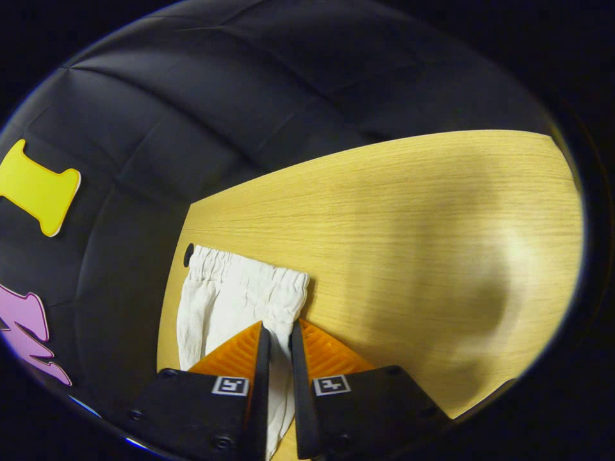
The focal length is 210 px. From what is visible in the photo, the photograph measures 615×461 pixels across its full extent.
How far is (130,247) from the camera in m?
0.362

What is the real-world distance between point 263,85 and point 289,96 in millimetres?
75

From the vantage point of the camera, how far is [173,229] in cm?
47.1

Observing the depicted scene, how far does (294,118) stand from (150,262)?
22.65 inches

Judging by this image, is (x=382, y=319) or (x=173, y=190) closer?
(x=382, y=319)

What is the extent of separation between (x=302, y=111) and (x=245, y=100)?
0.493ft

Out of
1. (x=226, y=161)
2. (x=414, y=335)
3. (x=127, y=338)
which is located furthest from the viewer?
(x=226, y=161)

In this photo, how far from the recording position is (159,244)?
1.428ft

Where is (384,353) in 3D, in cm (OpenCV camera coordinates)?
(5.0, 8.2, 9.7)

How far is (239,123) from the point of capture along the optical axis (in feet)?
1.495

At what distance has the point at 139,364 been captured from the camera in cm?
28.6

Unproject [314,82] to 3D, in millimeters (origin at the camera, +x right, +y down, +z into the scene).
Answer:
(39, -413, 384)

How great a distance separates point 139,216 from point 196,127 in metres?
0.312

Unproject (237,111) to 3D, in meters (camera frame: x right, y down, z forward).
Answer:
(-0.164, -0.354, 0.430)

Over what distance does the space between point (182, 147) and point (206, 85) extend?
210 mm

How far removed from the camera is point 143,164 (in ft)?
1.239

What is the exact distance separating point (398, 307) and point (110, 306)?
578 millimetres

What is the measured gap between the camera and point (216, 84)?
1.164 ft

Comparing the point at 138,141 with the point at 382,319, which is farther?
the point at 138,141

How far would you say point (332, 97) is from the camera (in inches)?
16.39

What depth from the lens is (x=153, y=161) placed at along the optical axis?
0.397m

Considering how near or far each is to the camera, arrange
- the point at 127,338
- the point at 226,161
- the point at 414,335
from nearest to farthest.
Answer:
the point at 414,335
the point at 127,338
the point at 226,161

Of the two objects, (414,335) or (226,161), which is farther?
(226,161)
